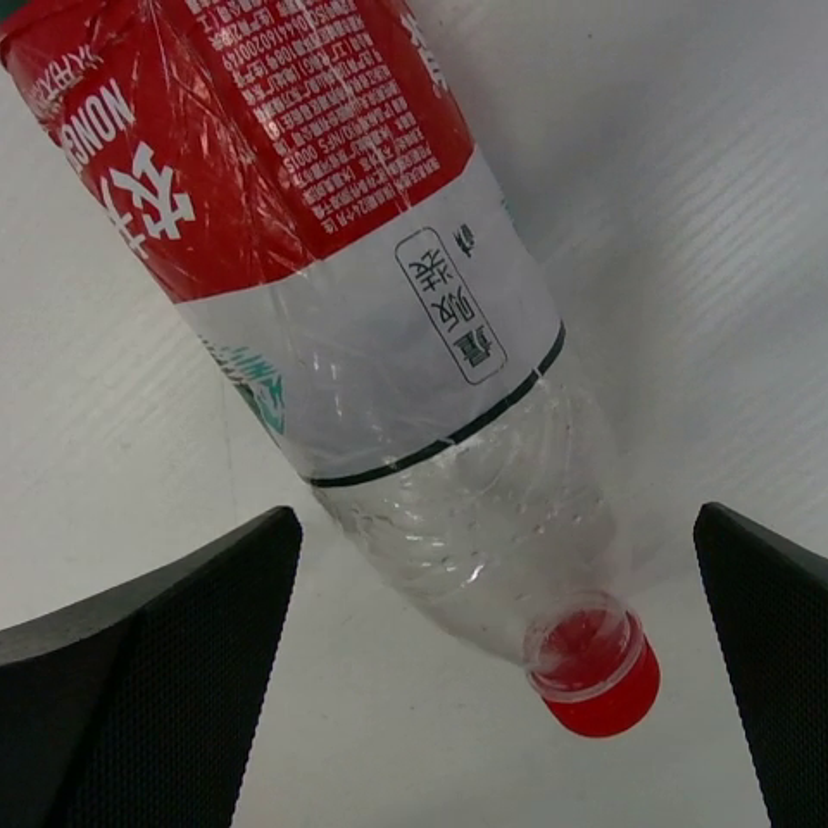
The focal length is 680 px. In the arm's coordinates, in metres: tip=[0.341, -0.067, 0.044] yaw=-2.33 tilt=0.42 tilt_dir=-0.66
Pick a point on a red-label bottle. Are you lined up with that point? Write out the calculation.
Red-label bottle: at (337, 259)
Going straight down, the gripper lands at: (504, 428)
Offset right in the image: about -0.022 m
Offset up in the image: about 0.060 m
Image right, in the arm's axes = (cos(yaw), sin(yaw)) = (cos(-2.33), sin(-2.33)) = (-0.688, -0.725)
Image up, in the arm's axes = (-sin(yaw), cos(yaw)) = (0.725, -0.688)
Move = offset right * image right + offset up * image up = -0.022 * (-0.688, -0.725) + 0.060 * (0.725, -0.688) = (0.059, -0.025) m
New position = tip + move = (0.341, -0.067) + (0.059, -0.025) = (0.400, -0.092) m
Length of the move = sqrt(0.059^2 + (-0.025)^2) = 0.064 m
Lined up (within 0.02 m)? 0.064 >= 0.02, so no
